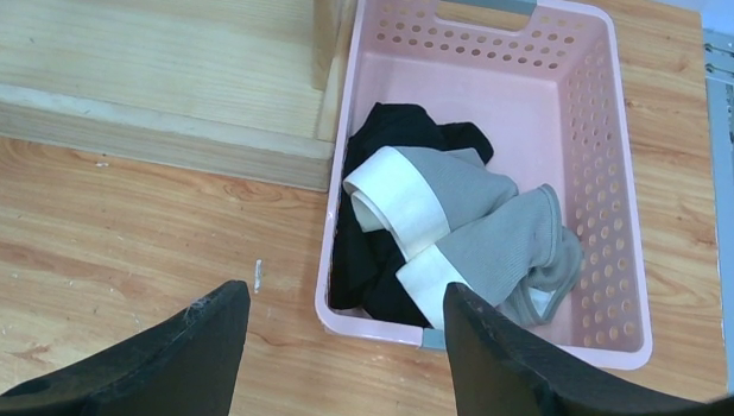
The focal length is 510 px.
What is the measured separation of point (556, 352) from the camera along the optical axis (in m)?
0.09

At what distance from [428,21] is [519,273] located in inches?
9.57

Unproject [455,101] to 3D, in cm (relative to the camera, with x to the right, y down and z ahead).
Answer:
(8.1, -9.7, 47.2)

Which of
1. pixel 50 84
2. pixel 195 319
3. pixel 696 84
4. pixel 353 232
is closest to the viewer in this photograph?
pixel 195 319

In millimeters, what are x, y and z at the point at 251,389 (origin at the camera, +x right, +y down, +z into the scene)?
(-80, 126, 349)

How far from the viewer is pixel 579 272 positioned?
15.42 inches

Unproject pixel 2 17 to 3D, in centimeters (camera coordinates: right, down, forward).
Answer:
(-31.7, -16.6, 44.7)

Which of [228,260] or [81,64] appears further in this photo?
[81,64]

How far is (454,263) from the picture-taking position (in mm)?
342

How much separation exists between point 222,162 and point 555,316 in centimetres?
28.5

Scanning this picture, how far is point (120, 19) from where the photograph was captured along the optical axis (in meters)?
0.46

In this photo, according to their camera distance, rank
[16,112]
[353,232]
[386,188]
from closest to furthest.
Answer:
[386,188] < [353,232] < [16,112]

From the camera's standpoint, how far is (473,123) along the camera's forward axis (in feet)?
1.53

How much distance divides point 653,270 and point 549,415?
427mm

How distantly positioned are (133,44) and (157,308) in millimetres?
239

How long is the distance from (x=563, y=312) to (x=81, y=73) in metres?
0.44

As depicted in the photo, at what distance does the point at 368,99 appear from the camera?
46.2cm

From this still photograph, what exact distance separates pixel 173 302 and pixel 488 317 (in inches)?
12.19

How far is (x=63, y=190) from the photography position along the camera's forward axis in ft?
1.29

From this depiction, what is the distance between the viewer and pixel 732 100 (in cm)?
55.5

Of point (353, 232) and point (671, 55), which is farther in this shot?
point (671, 55)

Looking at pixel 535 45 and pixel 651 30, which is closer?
pixel 535 45

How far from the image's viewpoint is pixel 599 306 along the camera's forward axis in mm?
362
